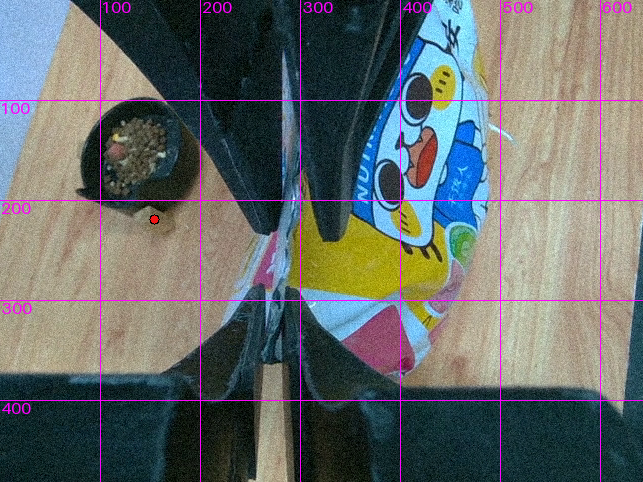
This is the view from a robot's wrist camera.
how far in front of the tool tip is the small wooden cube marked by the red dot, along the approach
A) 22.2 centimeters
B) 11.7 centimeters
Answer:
A)
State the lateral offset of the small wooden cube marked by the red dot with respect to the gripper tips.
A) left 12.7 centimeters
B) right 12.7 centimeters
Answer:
A)
